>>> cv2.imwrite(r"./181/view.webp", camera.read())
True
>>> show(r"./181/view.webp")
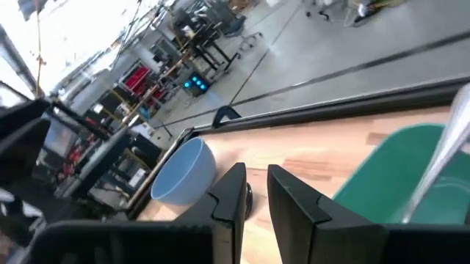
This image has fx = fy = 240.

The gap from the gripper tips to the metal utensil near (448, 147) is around 141 mm.
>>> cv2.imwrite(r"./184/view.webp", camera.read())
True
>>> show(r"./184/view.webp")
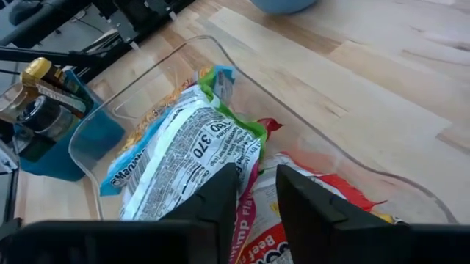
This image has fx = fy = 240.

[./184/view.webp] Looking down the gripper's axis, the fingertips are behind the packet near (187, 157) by 31 mm.
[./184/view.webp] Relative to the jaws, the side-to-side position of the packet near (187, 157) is 38 mm to the left.
